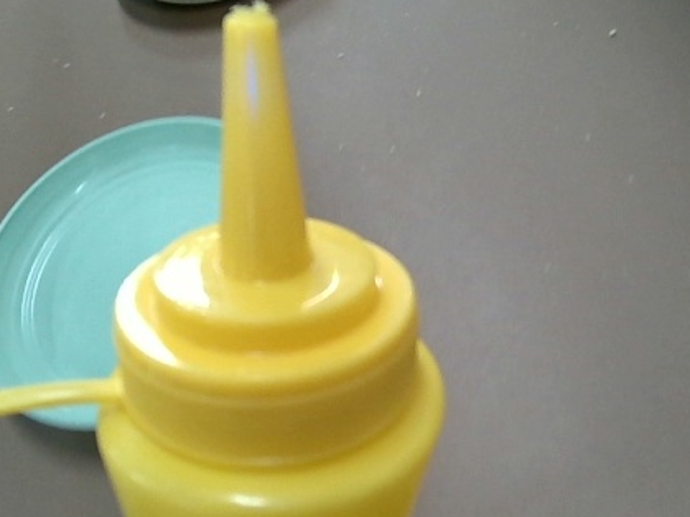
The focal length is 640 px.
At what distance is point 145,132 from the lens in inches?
16.38

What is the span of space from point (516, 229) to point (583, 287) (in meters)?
0.048

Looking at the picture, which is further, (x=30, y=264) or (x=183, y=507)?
(x=30, y=264)

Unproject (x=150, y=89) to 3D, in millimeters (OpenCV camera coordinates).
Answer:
(-140, -121, 469)

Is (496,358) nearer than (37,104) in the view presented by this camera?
Yes

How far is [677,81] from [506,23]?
11.5 cm

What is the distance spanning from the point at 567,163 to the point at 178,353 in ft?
1.055

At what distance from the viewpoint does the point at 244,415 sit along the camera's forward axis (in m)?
0.077

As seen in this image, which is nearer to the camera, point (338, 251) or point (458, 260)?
point (338, 251)

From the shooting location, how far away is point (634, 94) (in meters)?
0.375

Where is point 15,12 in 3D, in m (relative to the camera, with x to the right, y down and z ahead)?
(-0.282, -0.210, 0.562)

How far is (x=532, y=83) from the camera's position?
0.396 metres

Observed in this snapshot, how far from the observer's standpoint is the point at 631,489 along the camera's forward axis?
0.858ft

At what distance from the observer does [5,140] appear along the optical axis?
1.554 ft

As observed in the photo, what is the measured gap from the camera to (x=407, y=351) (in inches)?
4.15

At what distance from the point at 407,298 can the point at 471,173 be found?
25.3cm

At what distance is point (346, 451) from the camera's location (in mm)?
85
